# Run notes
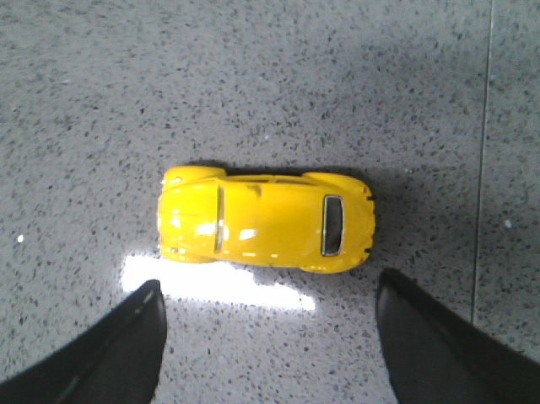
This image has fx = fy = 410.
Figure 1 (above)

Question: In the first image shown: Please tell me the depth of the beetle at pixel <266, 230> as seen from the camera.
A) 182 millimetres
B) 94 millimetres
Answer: A

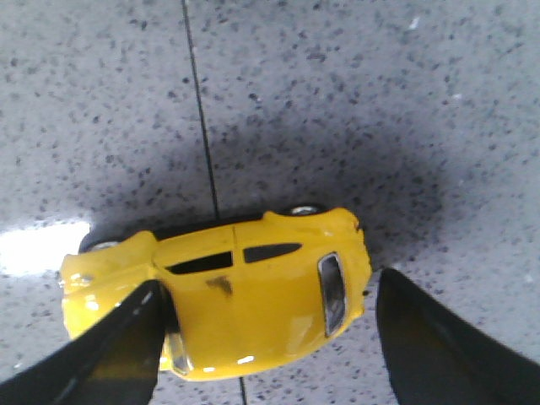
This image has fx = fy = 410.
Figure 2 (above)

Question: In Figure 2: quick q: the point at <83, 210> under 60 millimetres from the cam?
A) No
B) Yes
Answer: A

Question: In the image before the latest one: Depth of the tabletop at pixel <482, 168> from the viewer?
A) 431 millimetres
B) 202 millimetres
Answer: B

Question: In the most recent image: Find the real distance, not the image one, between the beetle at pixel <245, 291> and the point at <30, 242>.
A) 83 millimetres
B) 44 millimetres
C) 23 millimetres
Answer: A

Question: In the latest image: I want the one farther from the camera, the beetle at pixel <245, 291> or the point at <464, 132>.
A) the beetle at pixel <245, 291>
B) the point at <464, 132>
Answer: B

